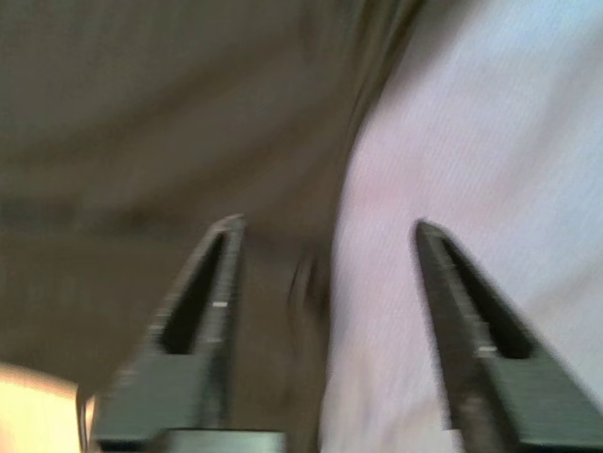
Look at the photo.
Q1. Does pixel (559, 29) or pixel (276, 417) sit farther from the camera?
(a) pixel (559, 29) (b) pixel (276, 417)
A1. b

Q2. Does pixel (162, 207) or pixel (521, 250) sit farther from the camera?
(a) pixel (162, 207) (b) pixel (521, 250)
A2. a

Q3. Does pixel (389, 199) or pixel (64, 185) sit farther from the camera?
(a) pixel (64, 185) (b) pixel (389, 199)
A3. a

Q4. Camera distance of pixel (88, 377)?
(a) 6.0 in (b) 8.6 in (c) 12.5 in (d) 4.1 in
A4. c

